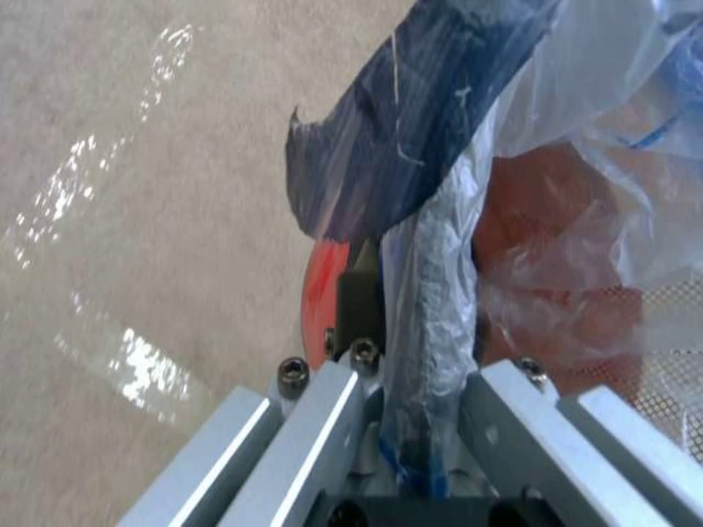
the spot at pixel (275,159) vs the spot at pixel (69,284), which is further away
The spot at pixel (275,159).
What is the depth value of the spot at pixel (190,313)?
Approx. 40.0 centimetres.
What depth does the camera see the spot at pixel (110,323) at?
Approx. 36.9 centimetres.
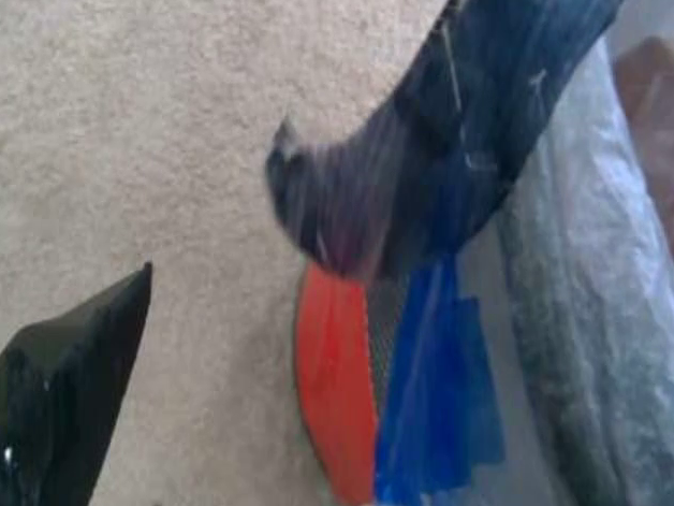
the spot at pixel (131,410) vs the spot at pixel (245,37), which is further away
The spot at pixel (245,37).
What is the depth value of the spot at pixel (231,301)?
Approx. 31.8 centimetres.
What depth does the camera see the spot at pixel (214,90) at?
Approx. 34.0 centimetres.
